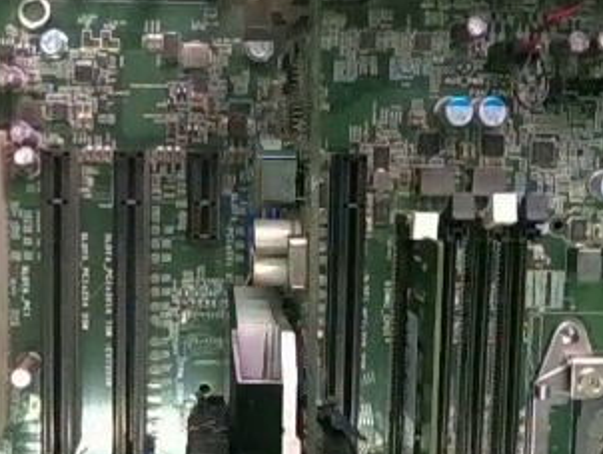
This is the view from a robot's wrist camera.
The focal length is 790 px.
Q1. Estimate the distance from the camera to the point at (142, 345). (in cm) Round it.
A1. 23 centimetres.

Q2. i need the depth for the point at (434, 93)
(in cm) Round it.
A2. Around 23 centimetres.

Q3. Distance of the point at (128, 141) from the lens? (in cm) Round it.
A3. Close to 22 centimetres.

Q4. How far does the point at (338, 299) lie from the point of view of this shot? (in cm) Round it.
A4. The camera is 23 centimetres from the point at (338, 299).

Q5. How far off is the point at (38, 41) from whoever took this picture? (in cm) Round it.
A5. I'd say 22 centimetres.

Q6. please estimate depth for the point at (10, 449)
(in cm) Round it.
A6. It's about 23 centimetres away.

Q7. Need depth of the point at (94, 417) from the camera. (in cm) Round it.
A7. It's 23 centimetres away.

